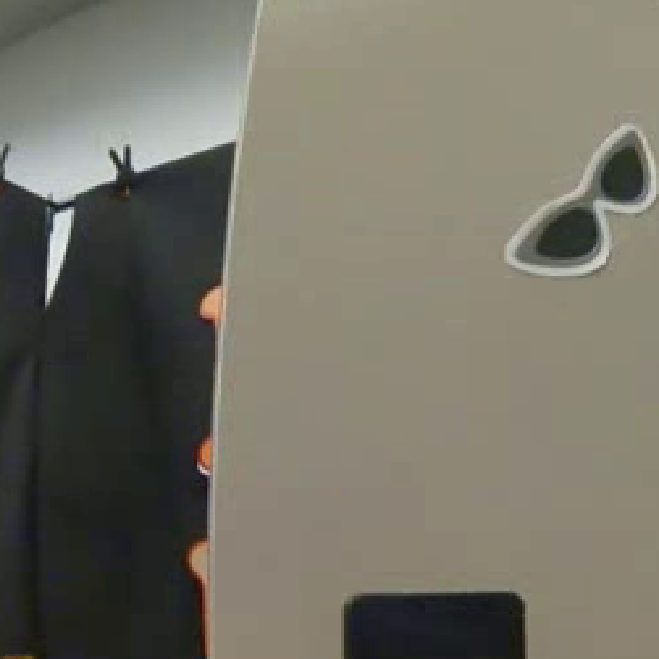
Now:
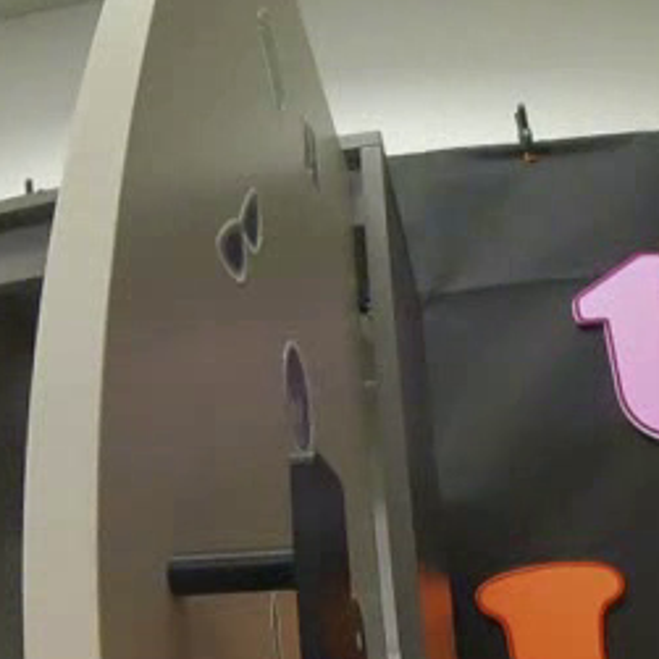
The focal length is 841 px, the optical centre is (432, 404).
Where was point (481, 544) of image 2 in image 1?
out of view
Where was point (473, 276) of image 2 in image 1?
out of view
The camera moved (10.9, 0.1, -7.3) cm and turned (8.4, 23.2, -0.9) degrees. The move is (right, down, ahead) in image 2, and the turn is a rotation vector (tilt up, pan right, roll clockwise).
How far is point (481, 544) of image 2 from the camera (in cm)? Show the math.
Match in image 1: out of view, so can't triangulate
Estimated depth ≈ 87.7 cm
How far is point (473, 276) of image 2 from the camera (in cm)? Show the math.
Match in image 1: out of view, so can't triangulate
Estimated depth ≈ 102.0 cm
